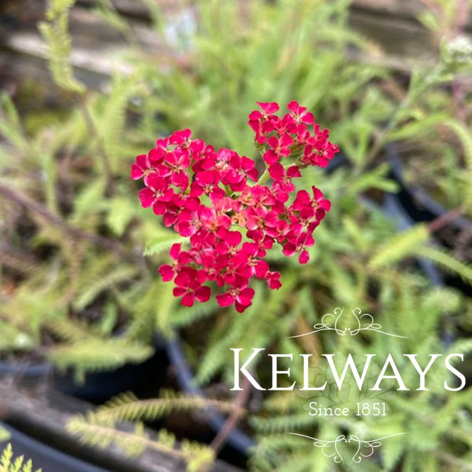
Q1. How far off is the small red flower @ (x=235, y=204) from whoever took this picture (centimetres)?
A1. 20.6

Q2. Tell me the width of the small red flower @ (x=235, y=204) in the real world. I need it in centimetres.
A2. 5.5

